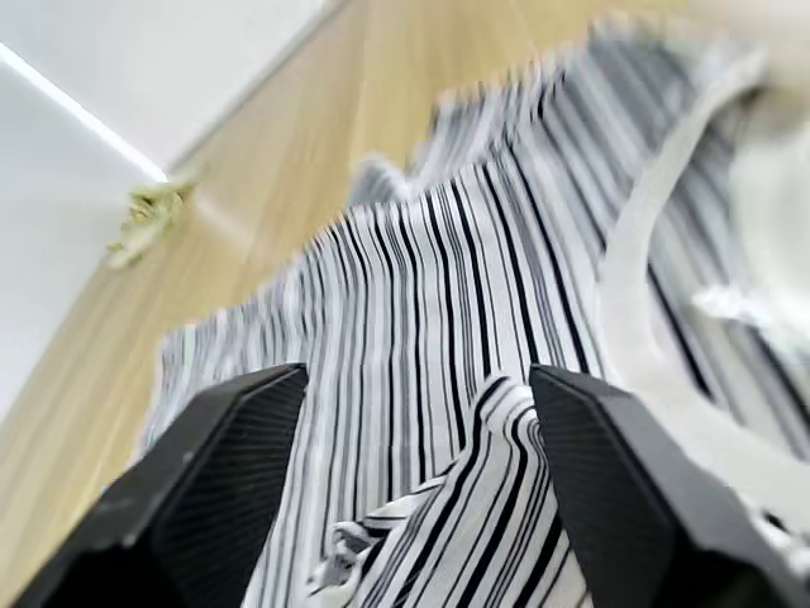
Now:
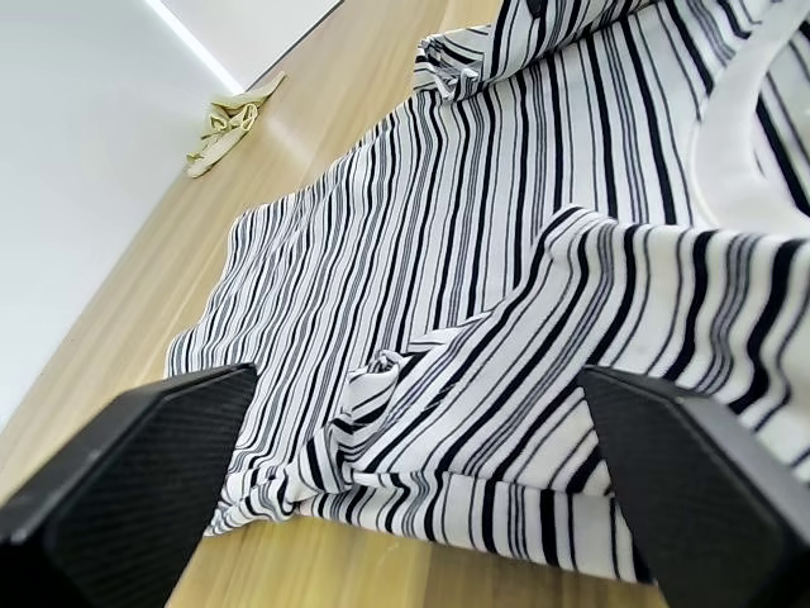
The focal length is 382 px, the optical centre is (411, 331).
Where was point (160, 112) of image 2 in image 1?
[73, 205]
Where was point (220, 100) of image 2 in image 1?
[140, 190]
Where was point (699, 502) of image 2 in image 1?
on the gripper
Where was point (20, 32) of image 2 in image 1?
out of view
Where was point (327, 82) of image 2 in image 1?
[251, 174]
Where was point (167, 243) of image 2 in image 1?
[90, 350]
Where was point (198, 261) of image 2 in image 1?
[125, 374]
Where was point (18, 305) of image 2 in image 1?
out of view
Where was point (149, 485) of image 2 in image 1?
on the gripper
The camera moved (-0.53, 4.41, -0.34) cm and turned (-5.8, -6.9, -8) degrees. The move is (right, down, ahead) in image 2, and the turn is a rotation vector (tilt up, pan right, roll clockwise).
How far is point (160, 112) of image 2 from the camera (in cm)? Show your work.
Same point in image 1: (73, 205)
Lens distortion: small
Without the rotation = (73, 205) rotated by (5.8, 6.9, 8) degrees = (157, 133)
Parallax in y = 133 - 112 = 21 px
Pixels from centre = 133 - 331 = -198 px
Depth = (focal length × move down - pixels from centre × move ahead) / parallax = (382 × 4.41 - (-198) × (-0.34)) / 21 = (1684.62 - 67.32) / 21 = 1617.3 / 21 = 77.0 cm
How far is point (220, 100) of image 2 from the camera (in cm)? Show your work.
Same point in image 1: (140, 190)
Lens distortion: small
Without the rotation = (140, 190) rotated by (5.8, 6.9, 8) degrees = (217, 123)
Parallax in y = 123 - 100 = 23 px
Pixels from centre = 123 - 331 = -208 px
Depth = (focal length × move down - pixels from centre × move ahead) / parallax = (382 × 4.41 - (-208) × (-0.34)) / 23 = (1684.62 - 70.72) / 23 = 1613.9 / 23 = 70.2 cm
